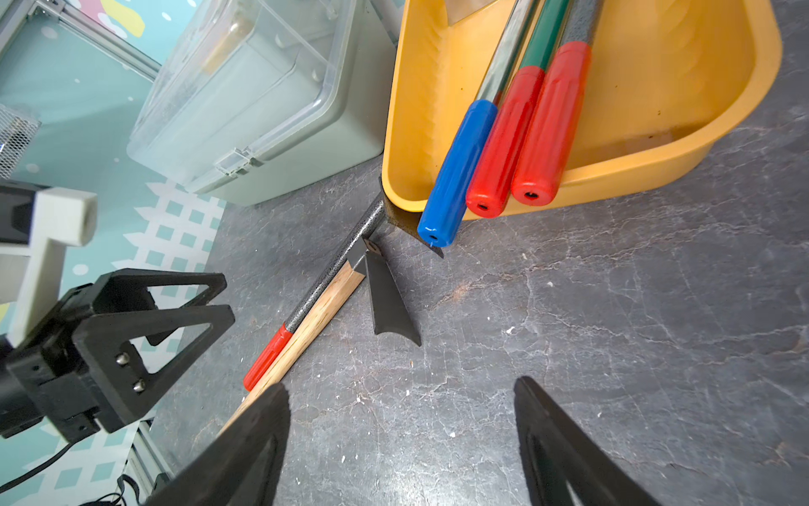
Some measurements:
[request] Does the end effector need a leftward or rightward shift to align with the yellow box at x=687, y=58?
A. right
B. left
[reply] A.
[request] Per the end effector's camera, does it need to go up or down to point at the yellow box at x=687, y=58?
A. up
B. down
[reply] A.
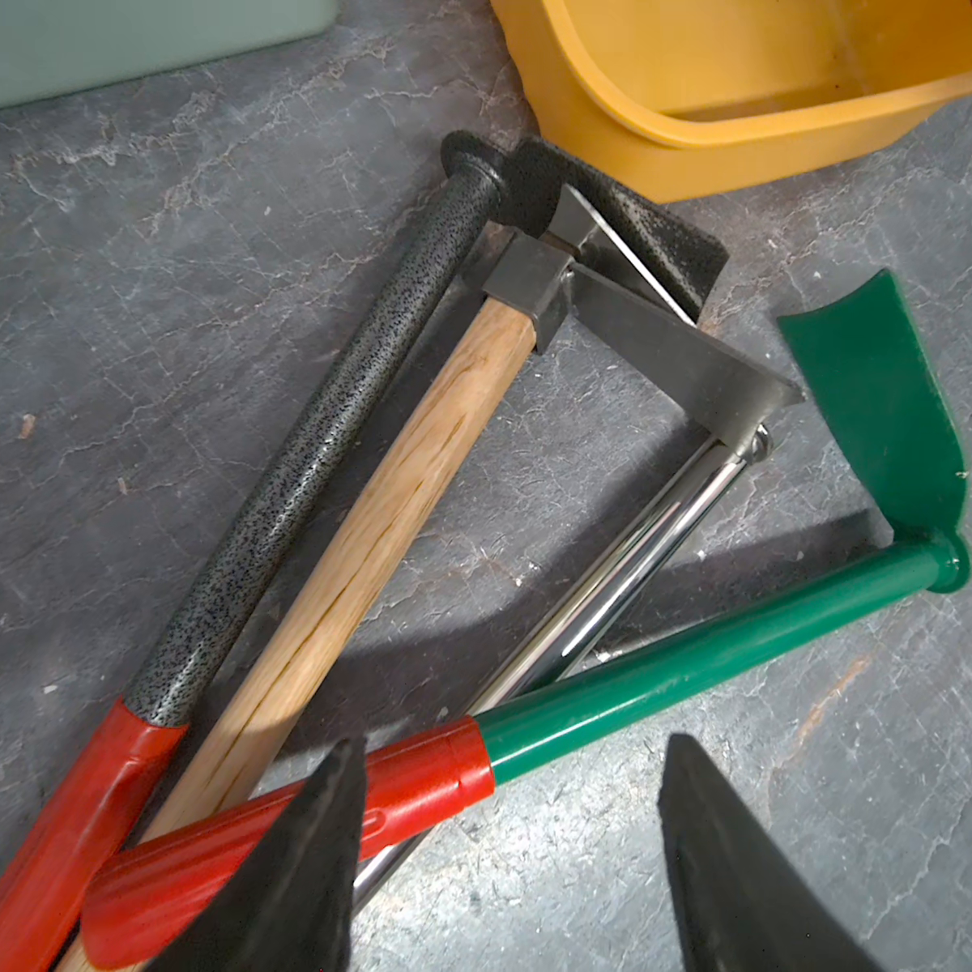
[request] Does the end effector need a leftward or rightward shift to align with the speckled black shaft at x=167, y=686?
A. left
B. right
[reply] A.
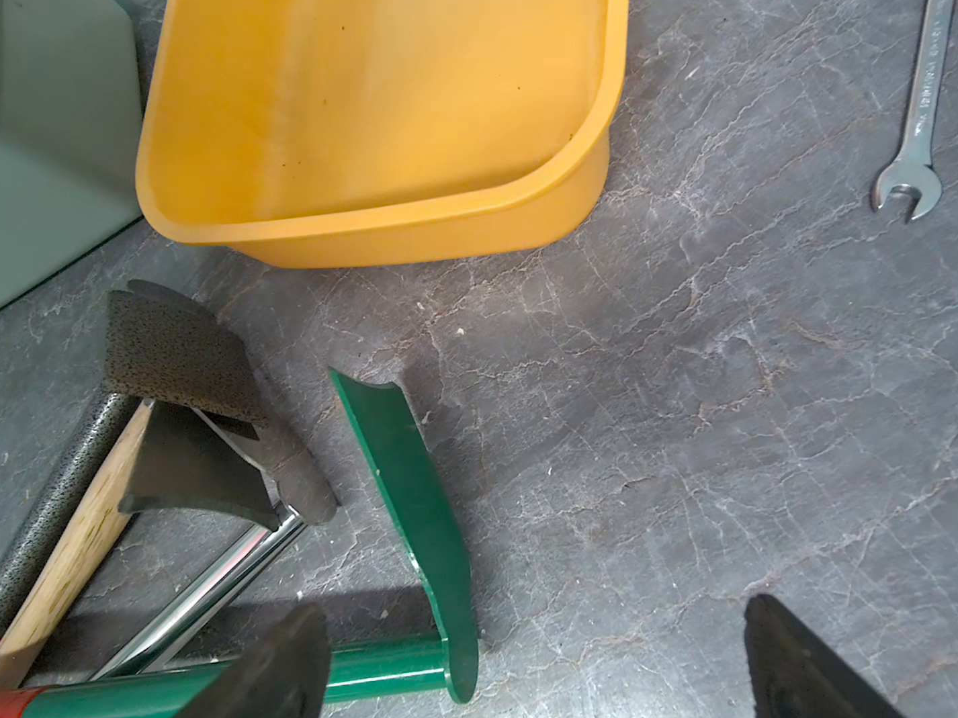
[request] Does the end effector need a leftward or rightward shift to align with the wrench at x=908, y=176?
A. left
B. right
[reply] B.
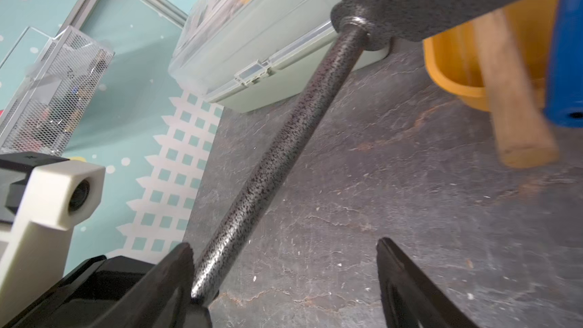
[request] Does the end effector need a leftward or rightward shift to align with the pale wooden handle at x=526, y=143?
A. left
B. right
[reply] B.
